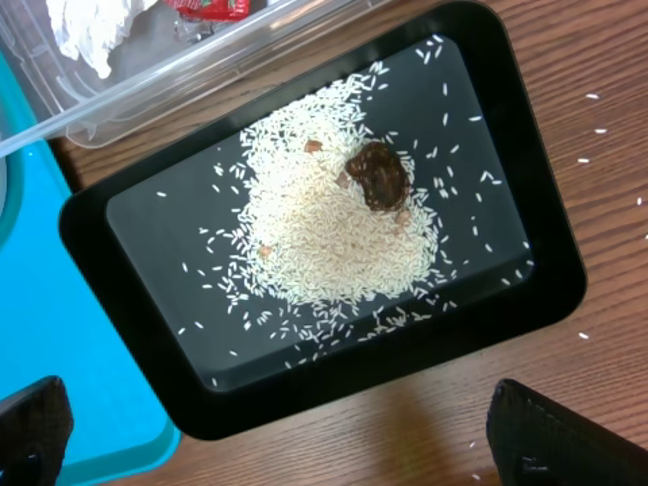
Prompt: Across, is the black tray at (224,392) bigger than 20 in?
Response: No

